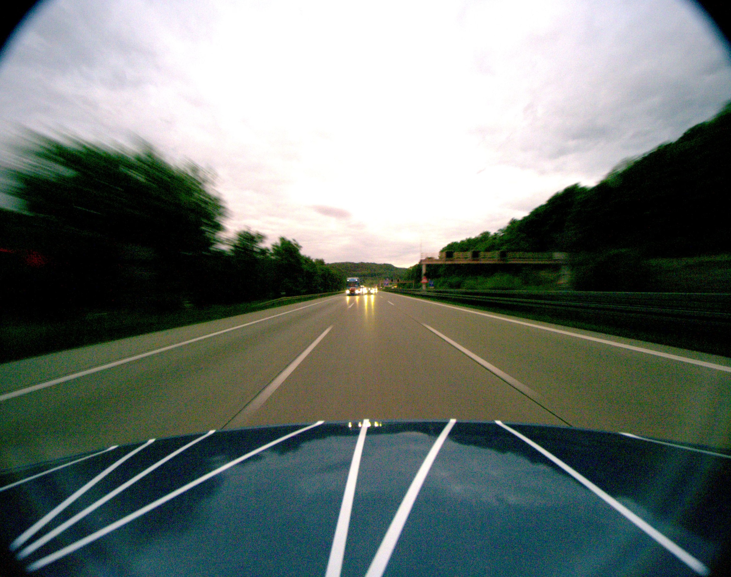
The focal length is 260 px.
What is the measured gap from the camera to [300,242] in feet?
135

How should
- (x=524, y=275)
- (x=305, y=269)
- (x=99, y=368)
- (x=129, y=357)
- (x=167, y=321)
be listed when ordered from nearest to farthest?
(x=99, y=368) → (x=129, y=357) → (x=167, y=321) → (x=305, y=269) → (x=524, y=275)

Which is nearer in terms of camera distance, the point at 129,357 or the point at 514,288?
the point at 129,357

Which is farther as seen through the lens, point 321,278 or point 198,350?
point 321,278

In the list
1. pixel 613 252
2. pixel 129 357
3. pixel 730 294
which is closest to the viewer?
pixel 730 294

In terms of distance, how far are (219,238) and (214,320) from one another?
36.8 ft

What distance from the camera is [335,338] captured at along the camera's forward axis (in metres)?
8.62

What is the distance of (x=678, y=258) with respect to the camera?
34.8 m

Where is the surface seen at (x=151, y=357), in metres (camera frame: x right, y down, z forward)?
(-5.62, 1.74, 6.70)

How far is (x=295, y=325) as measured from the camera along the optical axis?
1191cm

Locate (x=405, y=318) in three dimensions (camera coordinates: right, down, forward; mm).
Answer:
(2074, 1419, 13626)

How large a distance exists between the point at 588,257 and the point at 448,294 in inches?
1225

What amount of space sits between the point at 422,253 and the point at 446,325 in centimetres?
3192

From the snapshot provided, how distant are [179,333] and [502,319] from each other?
14.2 meters

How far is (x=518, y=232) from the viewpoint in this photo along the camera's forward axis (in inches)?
2954

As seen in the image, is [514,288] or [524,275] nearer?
[514,288]

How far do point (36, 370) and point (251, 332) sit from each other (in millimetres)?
5298

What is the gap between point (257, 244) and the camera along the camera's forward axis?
2903 centimetres

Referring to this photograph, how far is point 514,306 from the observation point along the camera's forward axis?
12896mm

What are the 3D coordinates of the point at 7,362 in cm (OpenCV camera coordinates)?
(-887, 176, 634)

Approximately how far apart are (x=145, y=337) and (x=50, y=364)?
11.5 ft

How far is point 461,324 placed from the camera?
10752mm

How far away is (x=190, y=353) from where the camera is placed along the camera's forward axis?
7092mm
